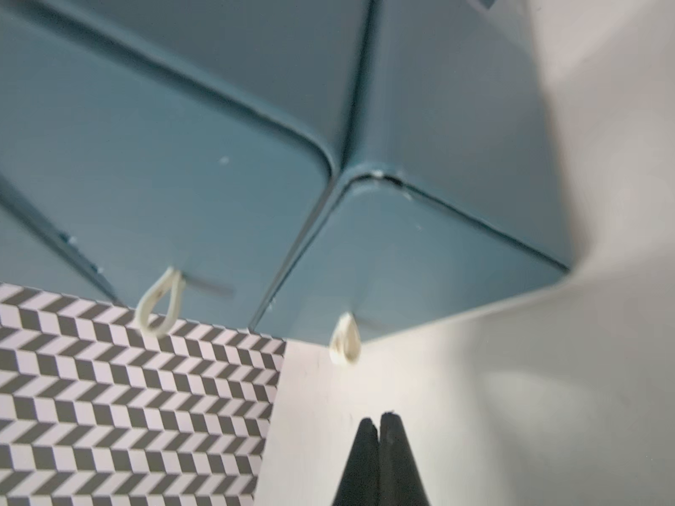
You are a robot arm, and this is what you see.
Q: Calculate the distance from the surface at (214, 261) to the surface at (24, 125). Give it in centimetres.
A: Roughly 4.9 centimeters.
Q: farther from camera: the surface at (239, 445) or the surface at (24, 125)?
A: The surface at (239, 445) is further away.
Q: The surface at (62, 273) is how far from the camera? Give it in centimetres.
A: Approximately 12.0 centimeters.
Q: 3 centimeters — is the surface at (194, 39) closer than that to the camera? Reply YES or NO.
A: NO
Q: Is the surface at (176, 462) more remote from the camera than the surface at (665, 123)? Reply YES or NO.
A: YES
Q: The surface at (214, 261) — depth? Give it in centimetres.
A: Somewhere near 9.7 centimeters.
